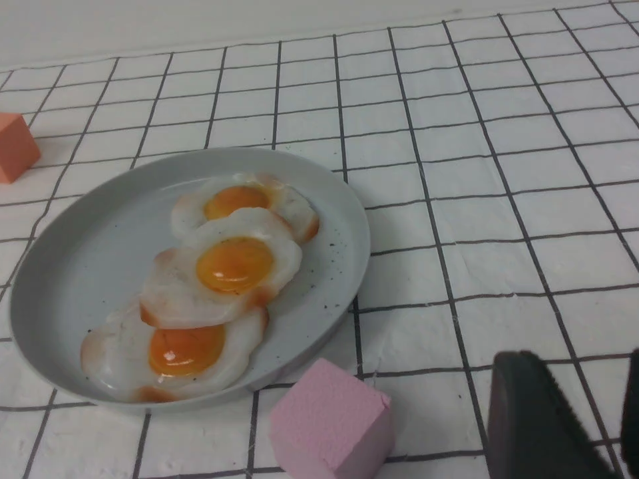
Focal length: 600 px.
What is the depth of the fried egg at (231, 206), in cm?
36.5
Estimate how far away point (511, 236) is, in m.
0.33
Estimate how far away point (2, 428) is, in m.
0.27
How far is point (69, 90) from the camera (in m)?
0.51
